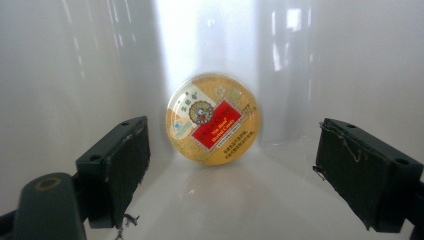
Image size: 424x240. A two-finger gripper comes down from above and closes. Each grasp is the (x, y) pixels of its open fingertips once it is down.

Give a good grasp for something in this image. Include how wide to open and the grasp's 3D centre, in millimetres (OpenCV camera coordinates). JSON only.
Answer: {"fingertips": [[155, 120], [265, 107]], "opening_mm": 89, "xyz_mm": [-1, -5, 177]}

